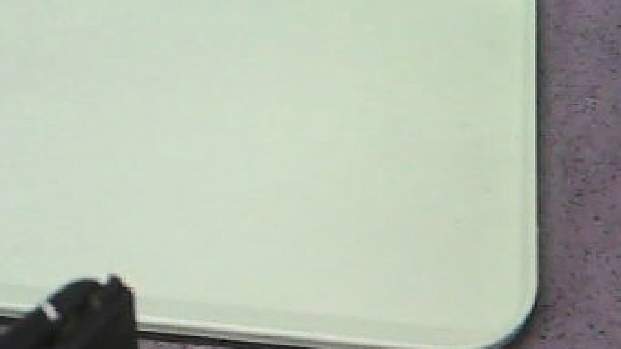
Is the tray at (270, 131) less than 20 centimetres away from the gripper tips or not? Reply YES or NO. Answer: NO.
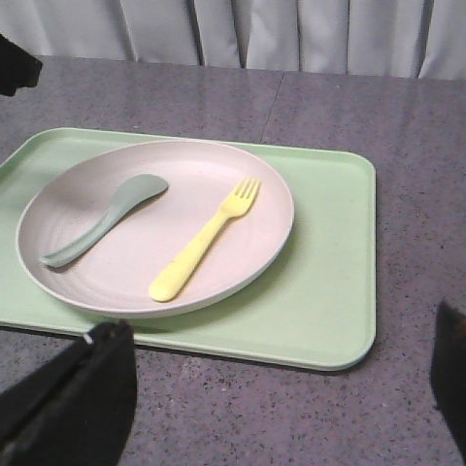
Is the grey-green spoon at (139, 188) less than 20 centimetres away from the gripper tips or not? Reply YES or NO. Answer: NO.
